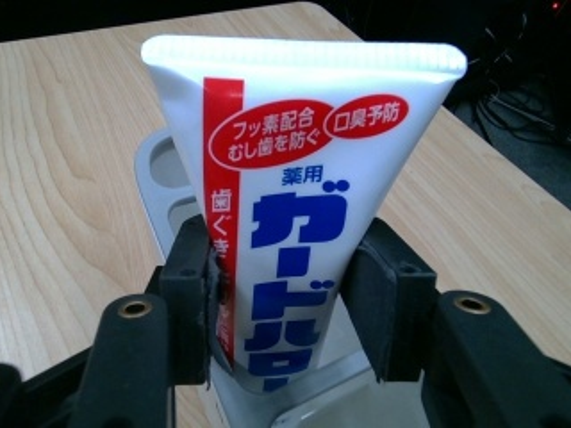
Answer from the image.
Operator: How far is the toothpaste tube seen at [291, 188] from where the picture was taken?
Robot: About 7 centimetres.
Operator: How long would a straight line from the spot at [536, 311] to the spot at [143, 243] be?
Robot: About 26 centimetres.
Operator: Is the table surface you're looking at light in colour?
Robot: Yes, it's light wood.
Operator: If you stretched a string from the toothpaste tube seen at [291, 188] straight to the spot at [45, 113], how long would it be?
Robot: About 33 centimetres.
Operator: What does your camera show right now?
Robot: A white tube with blue and red Japanese lettering stands between two black gripper fingers, with a grey tray and a light wooden table behind it.
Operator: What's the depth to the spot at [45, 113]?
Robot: About 31 centimetres.
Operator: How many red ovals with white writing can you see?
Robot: I can see two red ovals with white writing.
